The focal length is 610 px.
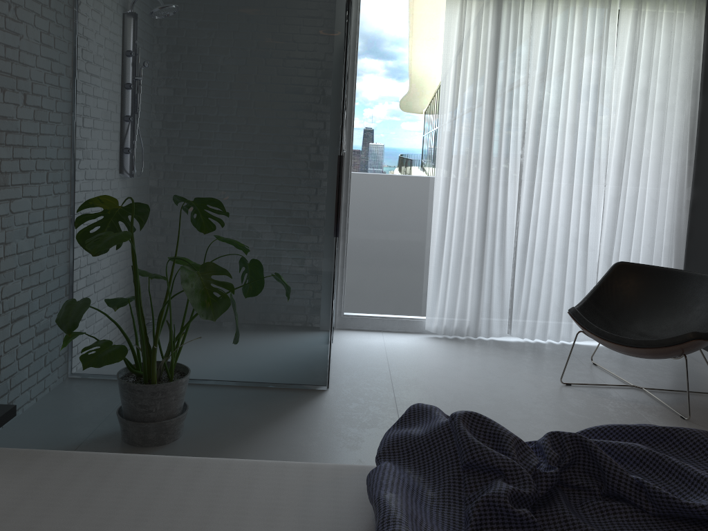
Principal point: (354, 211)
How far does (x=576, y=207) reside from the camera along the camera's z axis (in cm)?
439

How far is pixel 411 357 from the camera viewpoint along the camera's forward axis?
3937 mm

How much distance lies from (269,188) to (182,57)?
807mm

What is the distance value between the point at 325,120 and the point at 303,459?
1.64m

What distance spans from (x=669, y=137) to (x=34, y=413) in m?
4.28

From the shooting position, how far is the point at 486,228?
4.37m

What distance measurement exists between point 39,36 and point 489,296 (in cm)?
323

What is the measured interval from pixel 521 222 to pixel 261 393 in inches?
89.1

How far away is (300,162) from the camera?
3.21 m

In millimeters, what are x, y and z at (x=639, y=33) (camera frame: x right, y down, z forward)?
(1977, -1230, 4234)

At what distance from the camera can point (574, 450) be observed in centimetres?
138

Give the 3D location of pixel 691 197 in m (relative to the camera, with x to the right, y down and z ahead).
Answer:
(2.42, -0.10, 4.38)

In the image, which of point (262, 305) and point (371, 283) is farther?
point (371, 283)

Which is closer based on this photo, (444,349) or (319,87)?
(319,87)

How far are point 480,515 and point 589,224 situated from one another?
3.50 meters

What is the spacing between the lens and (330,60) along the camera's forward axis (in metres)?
3.17

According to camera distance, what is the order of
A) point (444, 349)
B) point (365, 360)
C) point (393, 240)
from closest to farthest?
point (365, 360) < point (444, 349) < point (393, 240)

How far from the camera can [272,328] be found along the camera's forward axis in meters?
3.28

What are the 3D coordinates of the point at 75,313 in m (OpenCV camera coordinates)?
(-1.04, 0.38, 2.27)

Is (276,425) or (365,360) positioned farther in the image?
(365,360)

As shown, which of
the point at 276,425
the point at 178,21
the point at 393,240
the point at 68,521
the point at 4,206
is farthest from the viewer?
the point at 393,240

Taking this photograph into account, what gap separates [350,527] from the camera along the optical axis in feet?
4.43

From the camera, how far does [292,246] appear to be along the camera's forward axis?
10.7 feet
